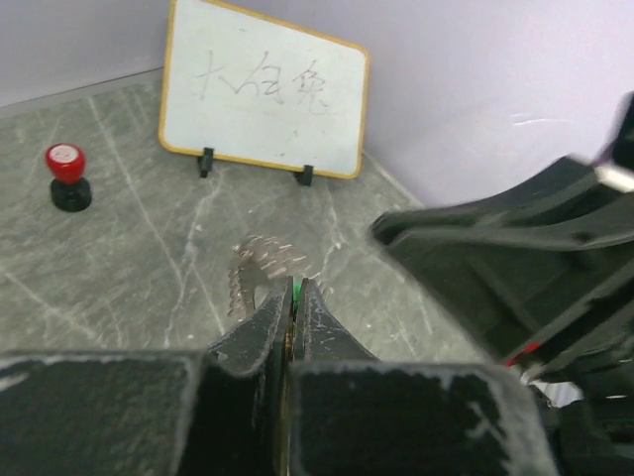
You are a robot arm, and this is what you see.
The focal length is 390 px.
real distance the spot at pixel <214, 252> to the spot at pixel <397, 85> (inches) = 17
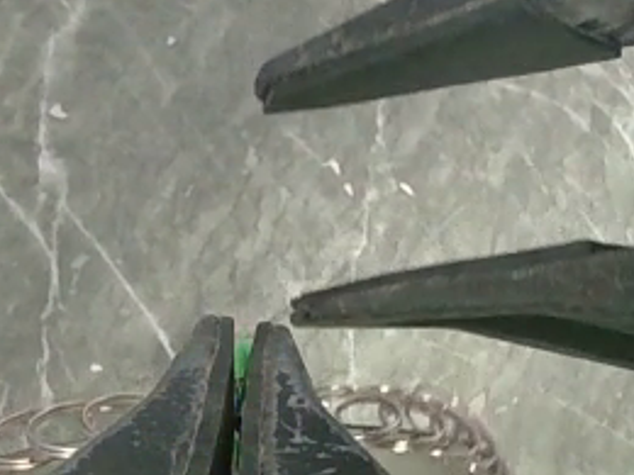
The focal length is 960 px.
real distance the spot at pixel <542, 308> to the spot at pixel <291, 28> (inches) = 17
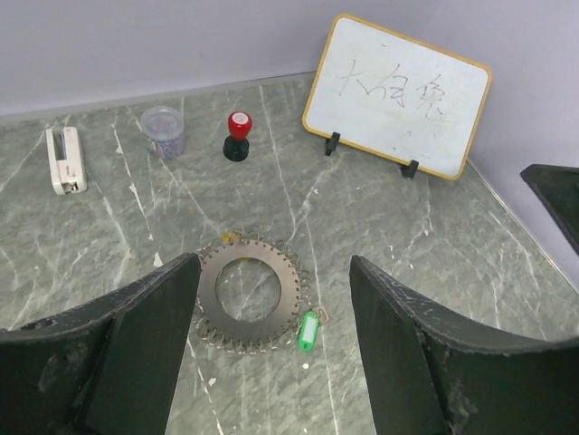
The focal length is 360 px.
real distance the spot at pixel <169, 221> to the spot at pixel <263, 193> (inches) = 6
